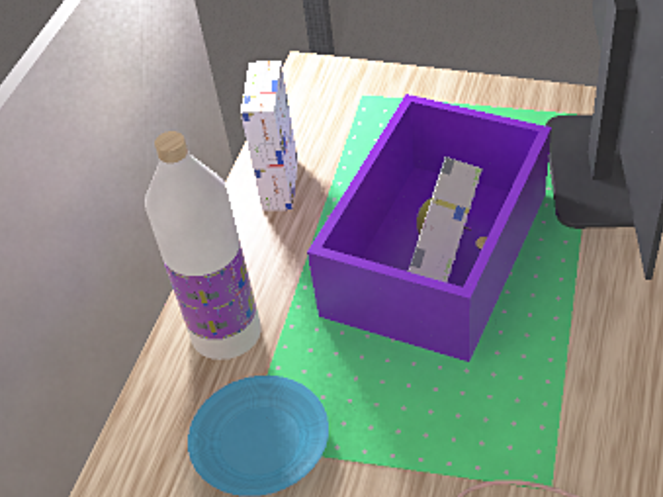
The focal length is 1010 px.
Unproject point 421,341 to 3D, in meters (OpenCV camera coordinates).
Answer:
(0.108, 0.111, 1.204)

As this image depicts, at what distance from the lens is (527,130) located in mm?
1283

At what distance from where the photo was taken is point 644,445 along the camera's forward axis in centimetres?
109.4

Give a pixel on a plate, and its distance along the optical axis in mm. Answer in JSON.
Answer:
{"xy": [257, 435], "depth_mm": 1150}

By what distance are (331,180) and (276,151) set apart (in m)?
0.13

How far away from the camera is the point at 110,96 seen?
4.656 feet

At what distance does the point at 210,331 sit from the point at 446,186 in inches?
13.20

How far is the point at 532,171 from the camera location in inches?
48.93

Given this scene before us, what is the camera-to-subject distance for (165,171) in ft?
3.44

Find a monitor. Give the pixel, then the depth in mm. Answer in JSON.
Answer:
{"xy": [632, 73], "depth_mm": 1207}

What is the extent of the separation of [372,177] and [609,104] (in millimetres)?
312

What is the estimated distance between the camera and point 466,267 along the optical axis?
4.231 feet

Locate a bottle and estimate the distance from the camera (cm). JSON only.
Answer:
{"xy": [202, 251], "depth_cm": 109.4}

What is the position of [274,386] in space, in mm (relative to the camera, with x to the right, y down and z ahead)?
(-66, 161, 1180)

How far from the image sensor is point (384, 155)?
1.30 m

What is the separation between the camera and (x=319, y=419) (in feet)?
3.74
